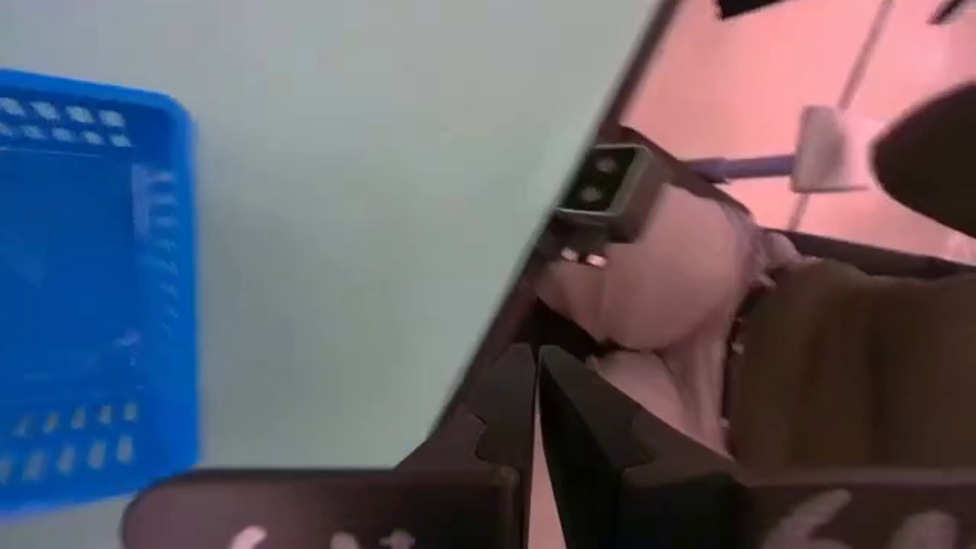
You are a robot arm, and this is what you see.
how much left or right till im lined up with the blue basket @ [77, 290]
Left: 6.4in
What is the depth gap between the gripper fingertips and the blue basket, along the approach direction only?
2.7in
